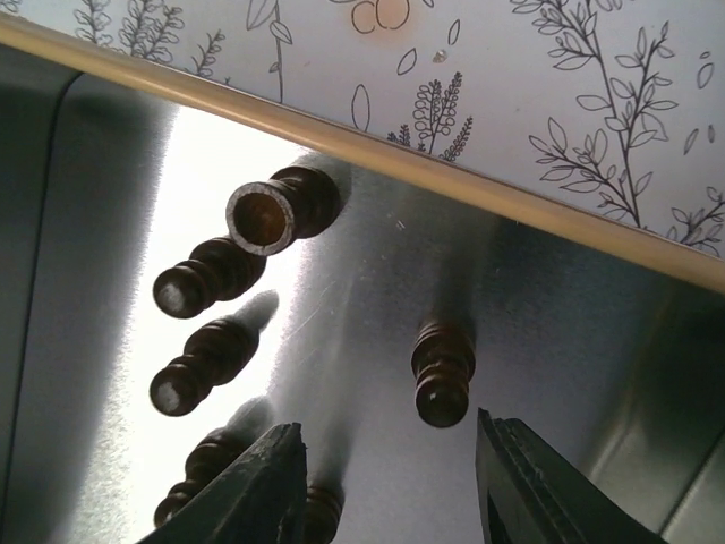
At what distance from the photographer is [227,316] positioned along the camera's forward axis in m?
0.129

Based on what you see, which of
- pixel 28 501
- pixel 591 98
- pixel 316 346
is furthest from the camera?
pixel 28 501

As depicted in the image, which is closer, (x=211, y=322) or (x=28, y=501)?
(x=211, y=322)

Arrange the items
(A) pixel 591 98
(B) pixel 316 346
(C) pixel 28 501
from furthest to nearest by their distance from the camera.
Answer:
(C) pixel 28 501
(B) pixel 316 346
(A) pixel 591 98

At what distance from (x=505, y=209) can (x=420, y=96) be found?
62 mm

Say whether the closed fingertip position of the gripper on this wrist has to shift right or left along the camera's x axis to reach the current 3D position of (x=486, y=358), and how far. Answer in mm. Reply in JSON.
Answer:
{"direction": "right", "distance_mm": 24}

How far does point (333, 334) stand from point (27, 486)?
0.110m

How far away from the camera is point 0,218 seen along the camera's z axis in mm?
132

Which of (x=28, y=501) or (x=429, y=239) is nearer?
(x=429, y=239)

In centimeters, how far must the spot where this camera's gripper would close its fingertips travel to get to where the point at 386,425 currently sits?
3.5

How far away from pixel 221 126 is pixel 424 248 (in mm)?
56

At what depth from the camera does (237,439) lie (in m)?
0.138

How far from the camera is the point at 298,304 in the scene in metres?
0.126

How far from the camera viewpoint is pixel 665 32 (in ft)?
0.332

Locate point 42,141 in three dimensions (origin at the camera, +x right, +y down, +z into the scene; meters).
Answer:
(-0.079, -0.032, 0.125)

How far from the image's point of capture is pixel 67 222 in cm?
12.9

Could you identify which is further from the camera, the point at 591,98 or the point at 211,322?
the point at 211,322

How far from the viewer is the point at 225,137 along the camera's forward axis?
117 millimetres

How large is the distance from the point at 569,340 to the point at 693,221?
4.0 cm

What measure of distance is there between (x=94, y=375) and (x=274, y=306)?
58 millimetres

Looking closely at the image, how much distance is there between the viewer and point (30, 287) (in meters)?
0.136

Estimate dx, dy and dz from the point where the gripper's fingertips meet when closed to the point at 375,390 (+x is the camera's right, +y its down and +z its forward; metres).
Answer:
(-0.004, -0.004, 0.033)

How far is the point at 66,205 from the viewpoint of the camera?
128 mm

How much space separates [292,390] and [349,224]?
0.048 meters

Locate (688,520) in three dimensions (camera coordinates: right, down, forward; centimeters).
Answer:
(8.5, 6.5, 12.0)

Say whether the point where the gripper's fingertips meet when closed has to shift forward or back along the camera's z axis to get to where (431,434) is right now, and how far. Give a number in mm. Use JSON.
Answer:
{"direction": "forward", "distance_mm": 33}

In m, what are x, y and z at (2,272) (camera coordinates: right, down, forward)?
(-0.097, 0.000, 0.136)
